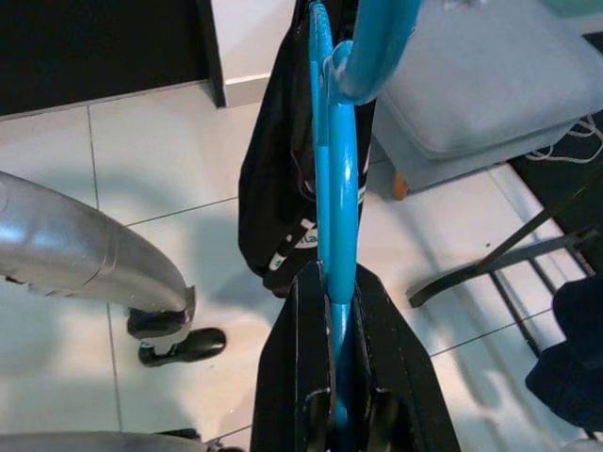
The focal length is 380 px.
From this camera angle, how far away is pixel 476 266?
2.632 ft

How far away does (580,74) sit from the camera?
0.84m

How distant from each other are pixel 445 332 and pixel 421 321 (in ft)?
0.18

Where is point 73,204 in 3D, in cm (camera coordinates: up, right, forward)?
(1.4, -22.0, 36.4)

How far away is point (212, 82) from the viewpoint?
43.81 inches

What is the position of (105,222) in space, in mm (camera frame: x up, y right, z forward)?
(-4, -202, 389)

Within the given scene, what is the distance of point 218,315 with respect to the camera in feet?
2.82

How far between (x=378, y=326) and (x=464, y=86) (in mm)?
845

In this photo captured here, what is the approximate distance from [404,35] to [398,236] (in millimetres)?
952

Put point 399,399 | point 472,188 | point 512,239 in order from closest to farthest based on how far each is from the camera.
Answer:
point 399,399
point 512,239
point 472,188

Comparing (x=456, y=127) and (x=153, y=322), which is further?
(x=456, y=127)

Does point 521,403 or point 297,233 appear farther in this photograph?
point 521,403

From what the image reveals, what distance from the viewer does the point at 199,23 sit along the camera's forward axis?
3.197ft

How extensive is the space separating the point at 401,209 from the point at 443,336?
34.7 cm

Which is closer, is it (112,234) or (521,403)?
(112,234)

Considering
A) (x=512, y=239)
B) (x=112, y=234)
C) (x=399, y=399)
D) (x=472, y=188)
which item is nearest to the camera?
(x=399, y=399)

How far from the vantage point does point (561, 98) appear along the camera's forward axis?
0.81 m

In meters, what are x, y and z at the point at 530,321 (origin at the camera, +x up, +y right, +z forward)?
(-0.238, 0.537, 0.869)

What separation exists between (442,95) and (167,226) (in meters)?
0.72

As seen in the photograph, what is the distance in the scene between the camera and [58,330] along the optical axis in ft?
2.75

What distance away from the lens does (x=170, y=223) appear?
97.5cm

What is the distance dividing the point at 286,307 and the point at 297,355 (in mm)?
15

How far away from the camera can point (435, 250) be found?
0.96 meters
